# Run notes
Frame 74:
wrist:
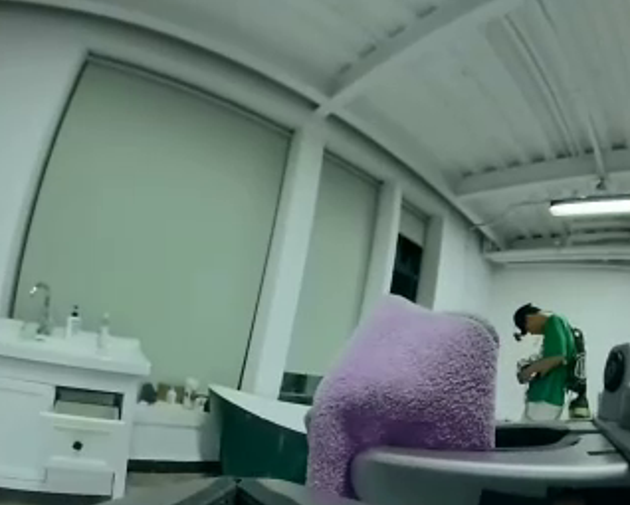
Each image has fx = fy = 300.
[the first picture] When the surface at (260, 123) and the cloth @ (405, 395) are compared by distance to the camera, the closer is the cloth @ (405, 395).
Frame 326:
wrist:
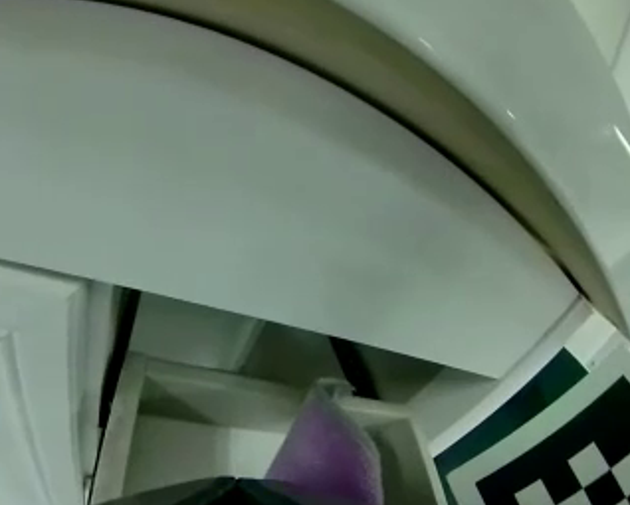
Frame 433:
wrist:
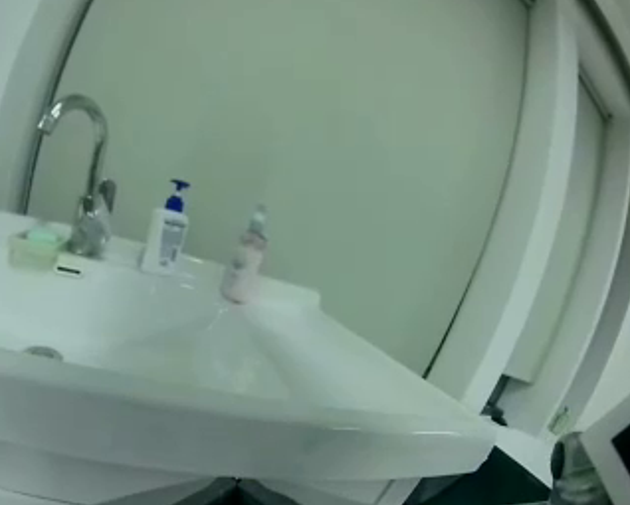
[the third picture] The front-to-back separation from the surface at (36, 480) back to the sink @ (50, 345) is 21 centimetres.
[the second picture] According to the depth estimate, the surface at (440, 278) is 14 centimetres from the camera.
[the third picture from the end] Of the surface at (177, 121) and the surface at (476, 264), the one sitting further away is the surface at (476, 264).
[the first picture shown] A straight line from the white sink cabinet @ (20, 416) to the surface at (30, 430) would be 7 centimetres long.
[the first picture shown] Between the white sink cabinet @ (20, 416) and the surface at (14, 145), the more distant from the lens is the surface at (14, 145).
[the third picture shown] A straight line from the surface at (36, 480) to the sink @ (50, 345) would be 30 centimetres long.
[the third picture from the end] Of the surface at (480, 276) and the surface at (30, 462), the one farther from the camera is the surface at (480, 276).
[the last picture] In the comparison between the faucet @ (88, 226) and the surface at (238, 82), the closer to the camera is the faucet @ (88, 226).
